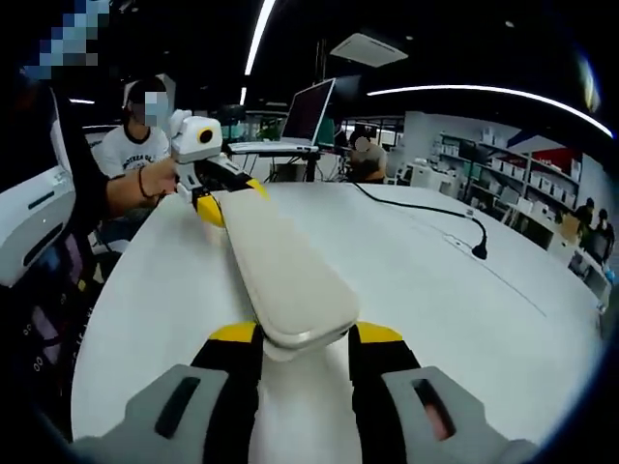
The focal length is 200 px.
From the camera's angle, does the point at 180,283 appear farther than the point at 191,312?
Yes

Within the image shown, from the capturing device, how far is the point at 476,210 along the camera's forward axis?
68.3cm

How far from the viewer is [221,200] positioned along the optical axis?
24.9 cm

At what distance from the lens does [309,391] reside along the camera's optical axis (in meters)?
0.107

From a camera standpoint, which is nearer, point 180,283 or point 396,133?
point 180,283

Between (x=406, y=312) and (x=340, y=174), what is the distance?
2.089 meters

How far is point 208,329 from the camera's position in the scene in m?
0.143

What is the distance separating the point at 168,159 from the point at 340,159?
202.7cm

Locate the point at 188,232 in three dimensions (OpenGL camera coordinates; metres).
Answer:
(-0.191, -0.002, -0.290)

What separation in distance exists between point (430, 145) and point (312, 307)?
5.727 meters

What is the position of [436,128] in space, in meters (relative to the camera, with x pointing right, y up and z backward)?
(3.362, 2.673, -3.990)

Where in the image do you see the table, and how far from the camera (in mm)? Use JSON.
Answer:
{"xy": [455, 309], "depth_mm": 177}

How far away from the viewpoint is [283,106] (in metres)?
4.692

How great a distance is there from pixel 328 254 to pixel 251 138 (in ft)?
14.603

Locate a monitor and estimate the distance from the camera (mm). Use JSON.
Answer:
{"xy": [309, 111], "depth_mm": 629}

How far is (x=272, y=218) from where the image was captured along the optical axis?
0.674ft

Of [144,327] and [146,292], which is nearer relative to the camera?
[144,327]

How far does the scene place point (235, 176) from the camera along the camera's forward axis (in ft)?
0.952

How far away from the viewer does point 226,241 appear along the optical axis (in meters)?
0.277
